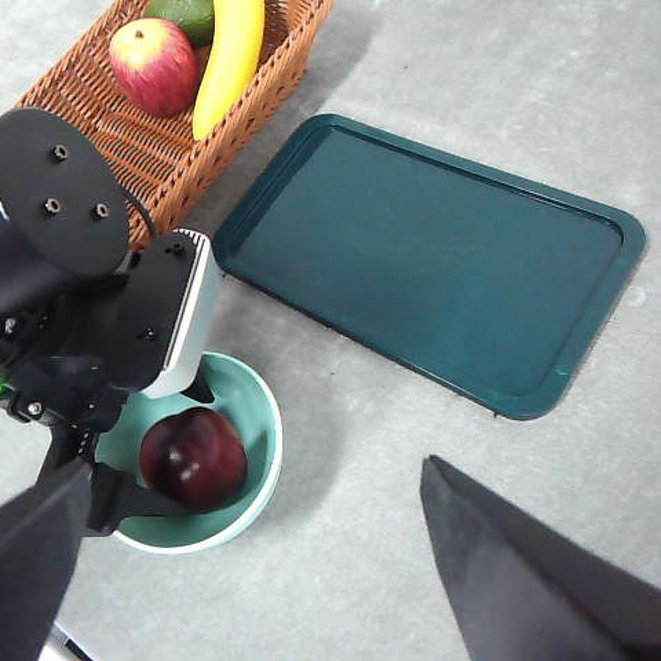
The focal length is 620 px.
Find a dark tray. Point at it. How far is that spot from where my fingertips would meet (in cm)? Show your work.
Where the fingertips would meet: pixel (259, 477), depth ≈ 12.3 cm
Dark tray: pixel (430, 254), depth ≈ 43.5 cm
Ahead = object depth − fingertip depth = 43.5 − 12.3 = 31.2 cm
Right of the fingertips ≈ 12.2 cm
Down from the fingertips ≈ -8.2 cm
Straight-line distance = √(ahead² + right² + down²) = √(31.2² + 12.2² + (-8.2)²) = 34.5 cm
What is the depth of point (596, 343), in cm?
38.3
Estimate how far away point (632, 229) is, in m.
0.402
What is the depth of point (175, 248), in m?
0.268
